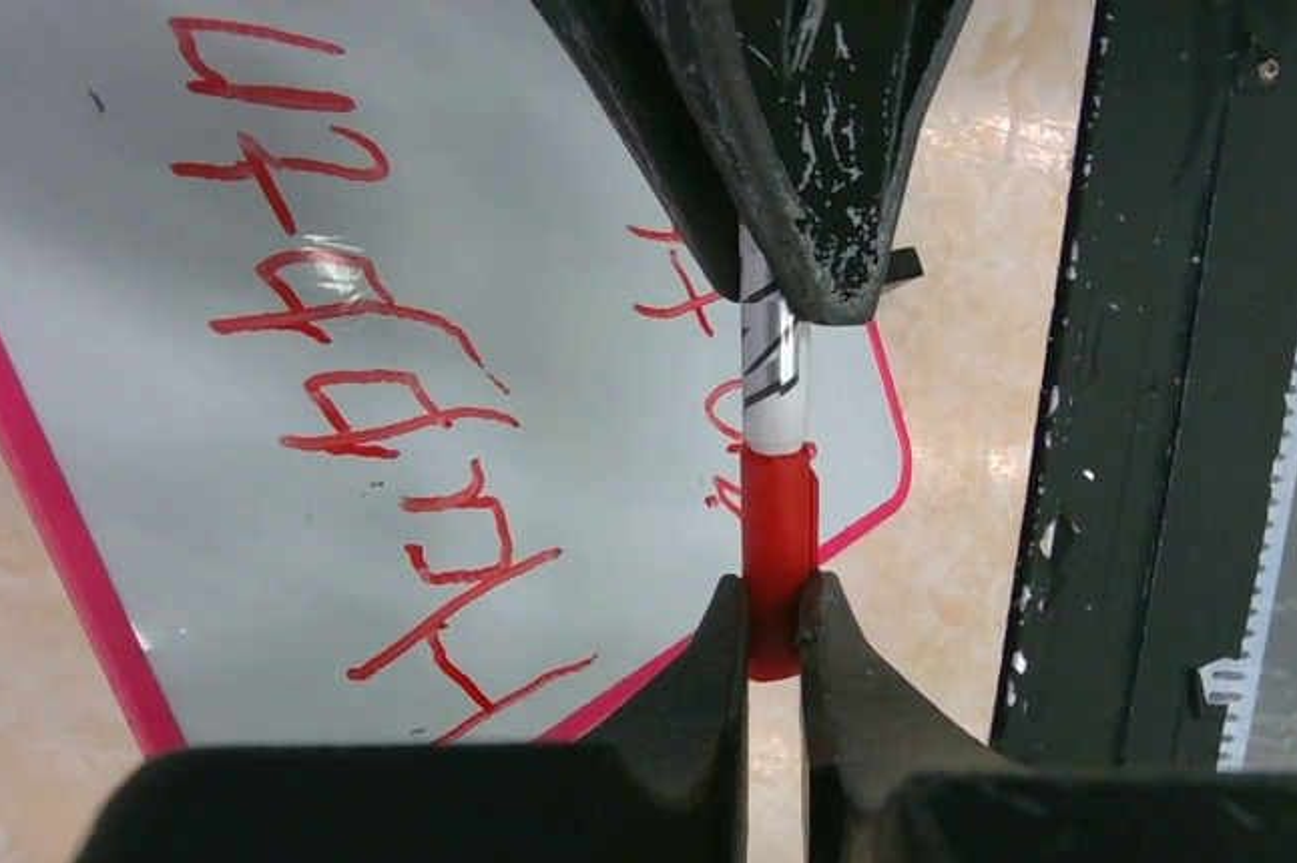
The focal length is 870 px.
the marker near (782, 486) compared to the board near (344, 332), nearer: marker
the marker near (782, 486) real width (millimeters): 11
